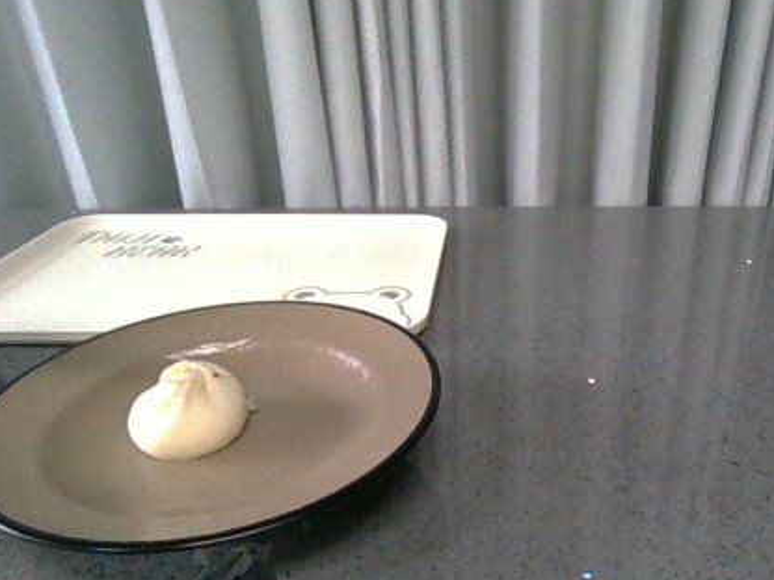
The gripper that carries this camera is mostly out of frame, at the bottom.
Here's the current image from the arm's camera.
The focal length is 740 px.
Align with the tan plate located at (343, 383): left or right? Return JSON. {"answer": "left"}
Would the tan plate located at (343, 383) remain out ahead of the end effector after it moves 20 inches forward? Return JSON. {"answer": false}
